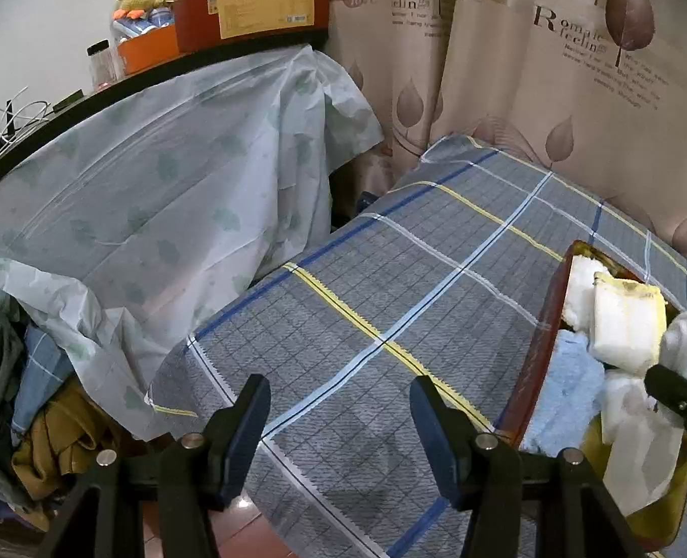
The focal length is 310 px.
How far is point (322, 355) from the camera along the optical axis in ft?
0.687

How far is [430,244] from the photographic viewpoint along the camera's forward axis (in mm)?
290

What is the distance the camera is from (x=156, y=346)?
0.595 metres

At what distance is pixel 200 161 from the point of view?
20.86 inches

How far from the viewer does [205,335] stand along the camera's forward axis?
0.733 ft

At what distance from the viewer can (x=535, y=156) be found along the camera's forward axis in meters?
0.446

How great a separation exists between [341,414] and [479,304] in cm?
14.4

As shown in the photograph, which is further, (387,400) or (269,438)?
(387,400)

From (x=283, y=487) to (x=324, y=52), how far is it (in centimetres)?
81.6

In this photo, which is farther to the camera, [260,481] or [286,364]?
[286,364]

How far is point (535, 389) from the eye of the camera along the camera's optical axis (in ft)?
0.468

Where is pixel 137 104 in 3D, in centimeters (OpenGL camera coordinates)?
(-34.6, 30.4, -37.7)

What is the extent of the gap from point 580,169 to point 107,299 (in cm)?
92.3

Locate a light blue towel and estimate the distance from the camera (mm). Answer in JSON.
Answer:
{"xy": [565, 398], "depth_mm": 144}

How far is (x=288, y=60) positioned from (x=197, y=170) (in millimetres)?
304

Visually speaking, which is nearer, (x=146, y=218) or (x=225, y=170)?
(x=146, y=218)

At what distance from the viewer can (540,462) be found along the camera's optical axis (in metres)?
0.062

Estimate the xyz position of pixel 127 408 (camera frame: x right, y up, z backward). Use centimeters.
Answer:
(-42.0, -24.5, -45.4)
